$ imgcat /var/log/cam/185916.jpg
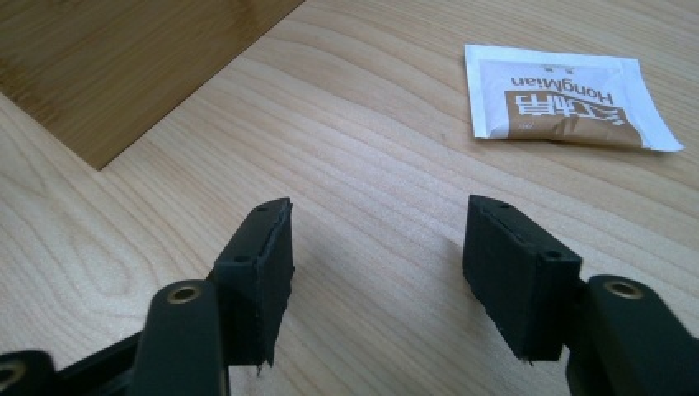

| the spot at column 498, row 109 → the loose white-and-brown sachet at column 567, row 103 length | 23 mm |
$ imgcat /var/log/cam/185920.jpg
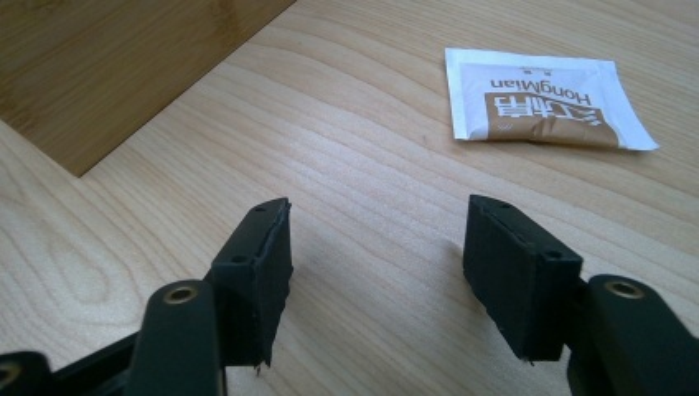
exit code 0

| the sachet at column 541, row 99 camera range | 128 mm |
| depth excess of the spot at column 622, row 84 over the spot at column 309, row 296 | 36 mm |
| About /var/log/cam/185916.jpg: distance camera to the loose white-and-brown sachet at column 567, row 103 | 124 mm |
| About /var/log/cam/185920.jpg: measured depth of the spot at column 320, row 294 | 105 mm |
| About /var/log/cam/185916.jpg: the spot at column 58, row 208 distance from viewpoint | 123 mm |
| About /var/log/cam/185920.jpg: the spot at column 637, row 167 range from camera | 122 mm |
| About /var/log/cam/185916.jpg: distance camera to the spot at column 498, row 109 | 126 mm |
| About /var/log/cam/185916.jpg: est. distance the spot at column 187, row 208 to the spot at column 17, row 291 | 55 mm |
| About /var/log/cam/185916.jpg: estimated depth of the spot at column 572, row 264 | 61 mm |
